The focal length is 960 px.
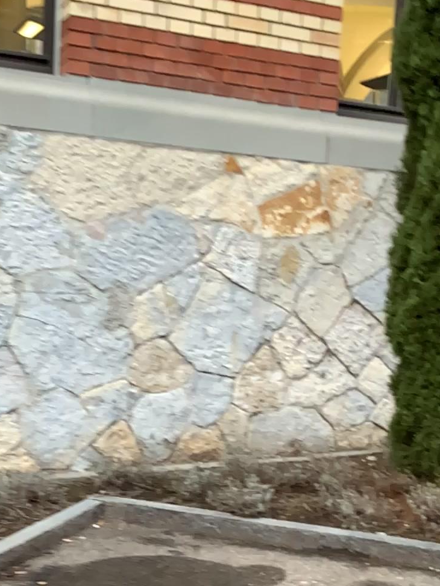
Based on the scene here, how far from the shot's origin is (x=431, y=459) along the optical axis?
419cm

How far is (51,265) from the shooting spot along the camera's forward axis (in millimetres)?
4818

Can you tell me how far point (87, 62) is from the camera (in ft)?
16.2

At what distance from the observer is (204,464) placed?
4.68m

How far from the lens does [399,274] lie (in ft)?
13.8

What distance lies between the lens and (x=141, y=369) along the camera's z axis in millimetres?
4996

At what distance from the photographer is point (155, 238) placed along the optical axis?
16.4ft

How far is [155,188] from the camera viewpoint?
499cm

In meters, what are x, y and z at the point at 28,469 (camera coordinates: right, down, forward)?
(-0.90, 0.83, 4.53)

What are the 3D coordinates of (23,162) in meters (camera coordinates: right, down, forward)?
(-0.94, -0.63, 4.73)

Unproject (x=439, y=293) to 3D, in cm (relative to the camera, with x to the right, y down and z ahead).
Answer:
(94, 0, 406)

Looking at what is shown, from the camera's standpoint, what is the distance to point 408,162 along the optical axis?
4.20m

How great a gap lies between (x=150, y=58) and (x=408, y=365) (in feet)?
6.89
